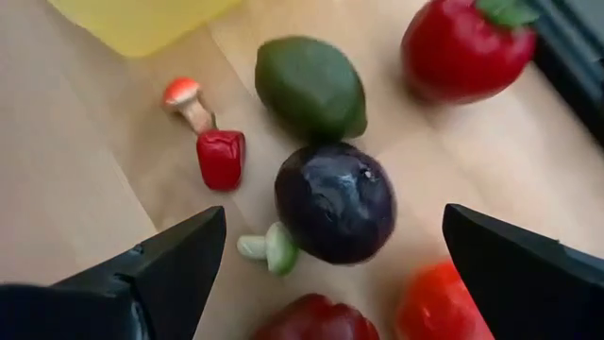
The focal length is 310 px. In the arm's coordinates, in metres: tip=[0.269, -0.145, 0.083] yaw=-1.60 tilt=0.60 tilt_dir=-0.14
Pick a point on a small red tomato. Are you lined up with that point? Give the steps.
Small red tomato: pixel (468, 39)
Going straight down, the gripper lands at: (317, 227)
Gap right in the picture: about 0.083 m
Gap up in the picture: about 0.101 m
Picture right, in the arm's axes = (cos(yaw), sin(yaw)) = (cos(-1.60), sin(-1.60)) = (-0.029, -1.000)
Picture up, in the arm's axes = (-sin(yaw), cos(yaw)) = (1.000, -0.029)
Move = gap right * picture right + gap up * picture up = 0.083 * (-0.029, -1.000) + 0.101 * (1.000, -0.029) = (0.099, -0.086) m
Target = tip + move = (0.269, -0.145) + (0.099, -0.086) = (0.368, -0.231) m
Distance to move = sqrt(0.099^2 + (-0.086)^2) = 0.131 m
Lined up (within 0.02 m)? 0.131 >= 0.02, so no
